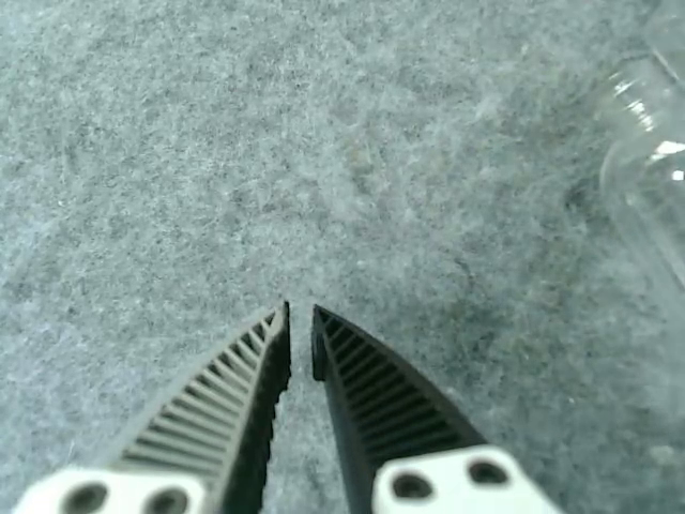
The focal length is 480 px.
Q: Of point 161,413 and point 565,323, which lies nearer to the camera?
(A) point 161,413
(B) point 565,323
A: (A) point 161,413
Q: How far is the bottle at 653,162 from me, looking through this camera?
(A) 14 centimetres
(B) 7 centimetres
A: (A) 14 centimetres
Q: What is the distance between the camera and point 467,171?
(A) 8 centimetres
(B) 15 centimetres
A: (B) 15 centimetres
